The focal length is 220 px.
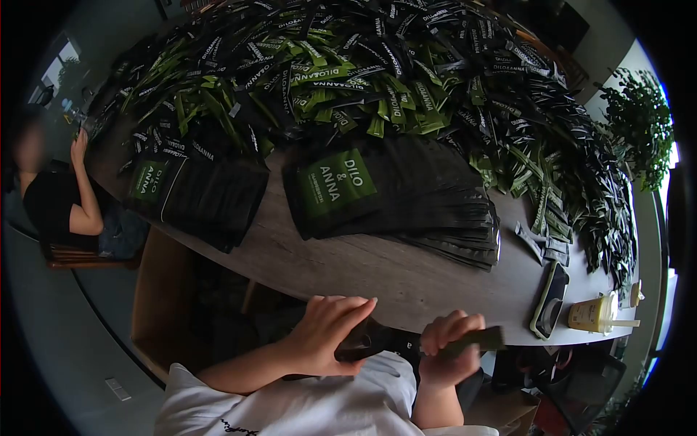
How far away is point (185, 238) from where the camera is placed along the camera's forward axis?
285 mm

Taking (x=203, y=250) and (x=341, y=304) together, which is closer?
(x=341, y=304)

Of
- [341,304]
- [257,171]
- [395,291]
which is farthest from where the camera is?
[257,171]

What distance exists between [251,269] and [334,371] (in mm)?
176

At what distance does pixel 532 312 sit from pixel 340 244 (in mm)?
374

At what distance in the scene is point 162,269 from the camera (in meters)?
0.785

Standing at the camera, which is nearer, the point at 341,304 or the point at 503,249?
the point at 341,304

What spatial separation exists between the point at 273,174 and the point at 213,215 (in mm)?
113

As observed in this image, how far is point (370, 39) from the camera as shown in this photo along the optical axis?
1.151ft

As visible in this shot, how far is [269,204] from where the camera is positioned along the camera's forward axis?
317 mm

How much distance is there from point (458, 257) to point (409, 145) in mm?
182

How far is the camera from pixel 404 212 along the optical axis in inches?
11.19

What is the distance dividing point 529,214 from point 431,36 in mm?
421

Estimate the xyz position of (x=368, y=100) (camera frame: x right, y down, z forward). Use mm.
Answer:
(39, -189, 324)

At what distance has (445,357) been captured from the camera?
18.1 cm

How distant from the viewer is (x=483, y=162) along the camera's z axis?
12.43 inches

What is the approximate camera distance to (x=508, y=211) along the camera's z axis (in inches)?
12.83

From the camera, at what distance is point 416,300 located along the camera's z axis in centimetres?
28.2

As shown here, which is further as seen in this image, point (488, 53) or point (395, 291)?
point (488, 53)

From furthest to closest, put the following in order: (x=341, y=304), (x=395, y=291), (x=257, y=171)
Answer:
(x=257, y=171)
(x=395, y=291)
(x=341, y=304)

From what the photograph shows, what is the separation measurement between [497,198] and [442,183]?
0.153 m

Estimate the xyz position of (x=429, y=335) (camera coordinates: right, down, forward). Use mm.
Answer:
(89, 125, 200)

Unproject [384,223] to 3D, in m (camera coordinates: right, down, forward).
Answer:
(0.052, 0.008, 0.287)
